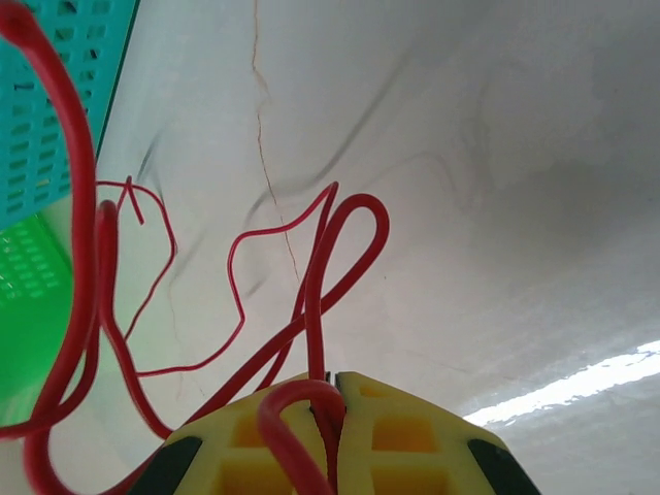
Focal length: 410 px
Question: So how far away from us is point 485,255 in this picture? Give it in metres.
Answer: 0.115 m

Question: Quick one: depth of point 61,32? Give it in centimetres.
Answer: 14.3 cm

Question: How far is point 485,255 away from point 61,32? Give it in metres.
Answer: 0.163 m

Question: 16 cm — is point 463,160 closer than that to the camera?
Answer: Yes

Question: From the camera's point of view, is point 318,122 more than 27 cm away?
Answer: No

